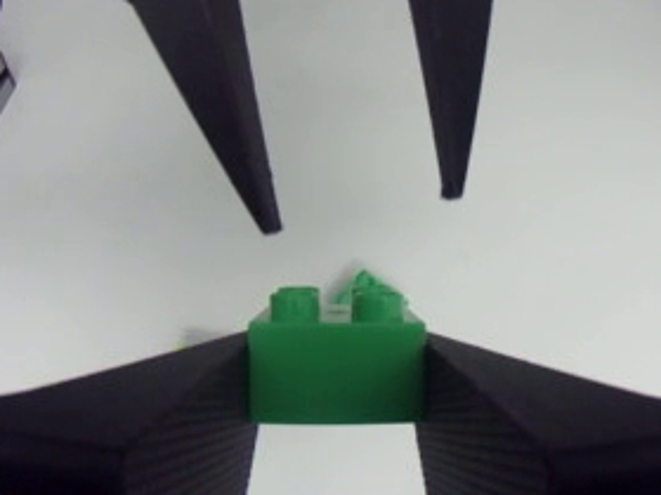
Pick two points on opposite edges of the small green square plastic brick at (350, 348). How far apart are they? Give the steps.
Actual size: about 3.1 cm
Endpoints: (249, 348), (423, 348)
Size in pixels = 423 - 249 = 174 px
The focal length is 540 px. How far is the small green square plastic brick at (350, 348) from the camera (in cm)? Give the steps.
Depth = focal length * actual size / size in pixels = 540 * 3.1 / 174 = 9.6 cm
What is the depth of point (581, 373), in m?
0.281
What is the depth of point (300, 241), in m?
0.315
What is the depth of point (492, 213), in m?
0.340
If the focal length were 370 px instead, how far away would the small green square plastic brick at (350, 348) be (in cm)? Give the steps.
Depth = focal length * actual size / size in pixels = 370 * 3.1 / 174 = 6.6 cm
